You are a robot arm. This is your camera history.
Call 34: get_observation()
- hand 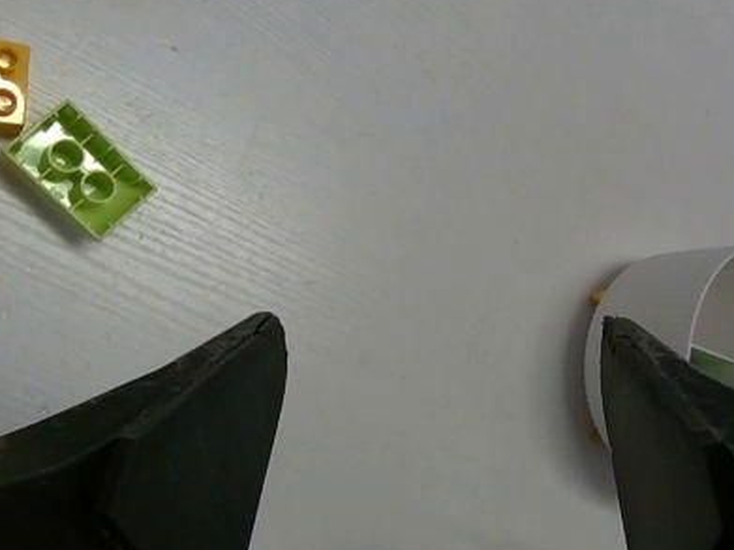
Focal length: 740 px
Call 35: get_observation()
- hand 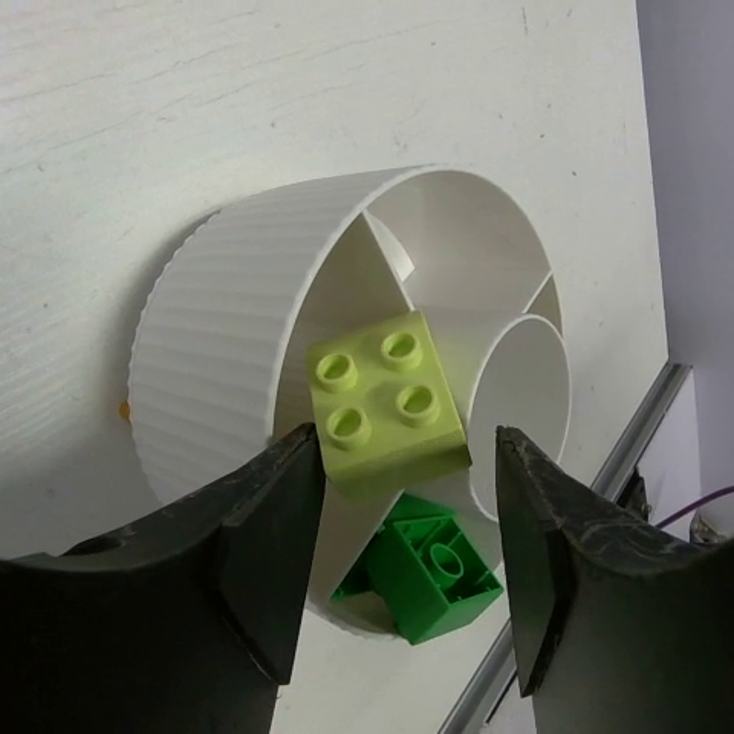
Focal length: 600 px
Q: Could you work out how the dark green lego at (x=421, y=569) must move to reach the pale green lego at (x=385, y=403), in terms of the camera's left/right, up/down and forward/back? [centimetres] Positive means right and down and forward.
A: (-0.8, -5.0, -3.5)
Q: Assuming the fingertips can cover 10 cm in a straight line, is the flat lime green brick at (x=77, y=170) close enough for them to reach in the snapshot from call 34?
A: No.
